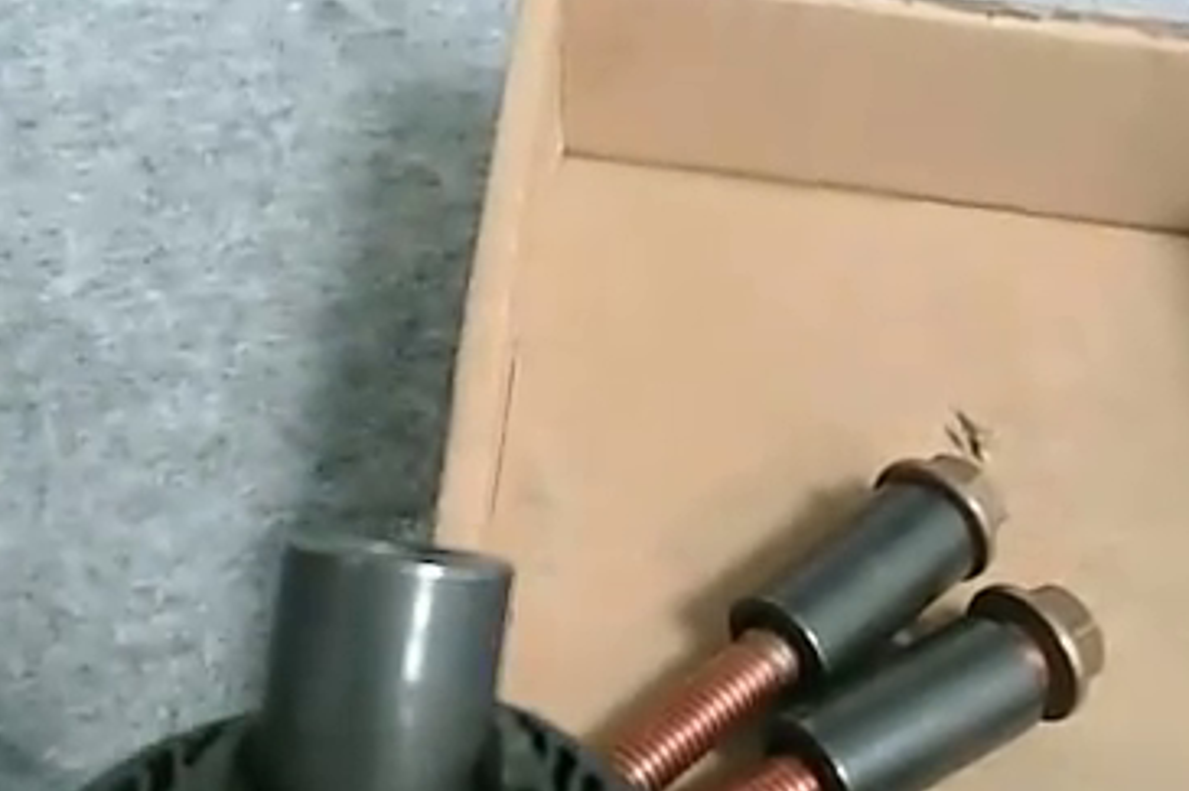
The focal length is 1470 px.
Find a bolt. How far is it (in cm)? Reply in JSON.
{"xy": [926, 528], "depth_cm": 20.3}
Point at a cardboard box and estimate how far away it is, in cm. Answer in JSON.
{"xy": [816, 229], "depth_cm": 26.0}
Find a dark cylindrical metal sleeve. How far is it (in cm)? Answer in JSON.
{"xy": [369, 747], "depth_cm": 10.3}
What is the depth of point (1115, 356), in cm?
24.6
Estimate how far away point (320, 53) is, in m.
0.285
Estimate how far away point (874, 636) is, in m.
0.197
